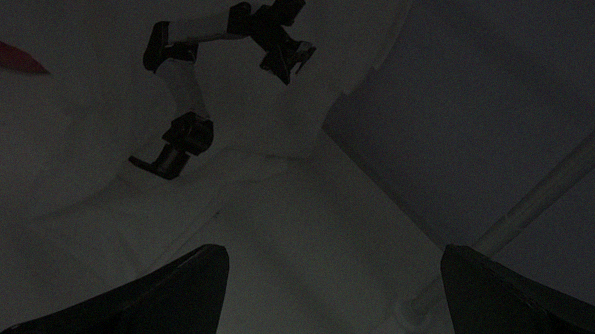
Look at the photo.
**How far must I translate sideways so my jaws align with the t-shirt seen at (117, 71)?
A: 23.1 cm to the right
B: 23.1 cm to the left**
B

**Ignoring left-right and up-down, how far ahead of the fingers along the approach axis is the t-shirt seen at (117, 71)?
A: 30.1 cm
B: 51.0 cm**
A

